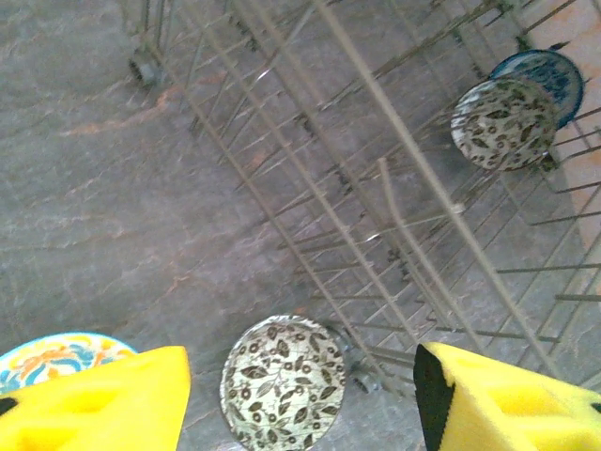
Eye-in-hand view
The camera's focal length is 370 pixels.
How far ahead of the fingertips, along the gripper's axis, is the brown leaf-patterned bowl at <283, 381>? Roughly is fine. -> Roughly 0.19 m
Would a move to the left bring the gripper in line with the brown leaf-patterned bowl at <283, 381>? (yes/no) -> Yes
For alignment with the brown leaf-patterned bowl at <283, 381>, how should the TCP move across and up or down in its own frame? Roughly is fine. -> Left by 0.02 m, then down by 0.22 m
